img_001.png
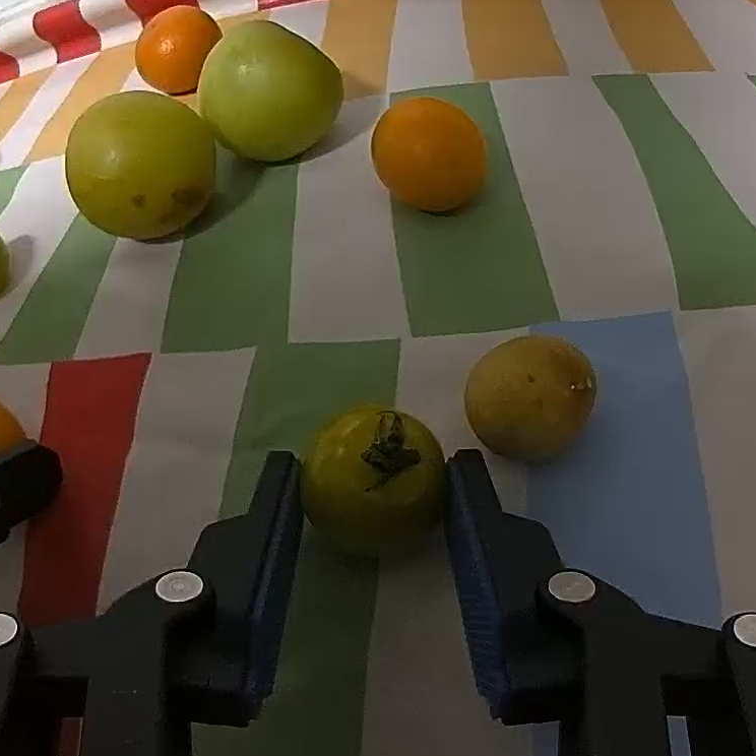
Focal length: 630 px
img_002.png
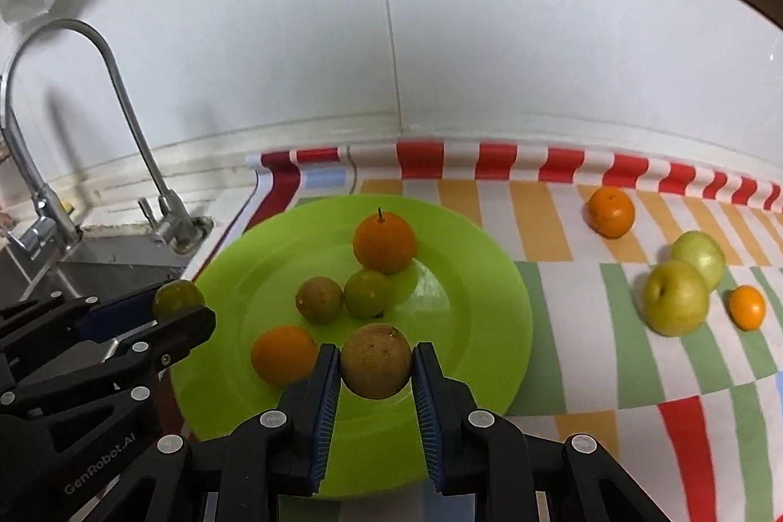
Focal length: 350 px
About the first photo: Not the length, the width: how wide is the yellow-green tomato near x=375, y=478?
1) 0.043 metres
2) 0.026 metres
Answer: 2)
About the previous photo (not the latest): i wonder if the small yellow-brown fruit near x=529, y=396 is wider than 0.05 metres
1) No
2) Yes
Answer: 1)
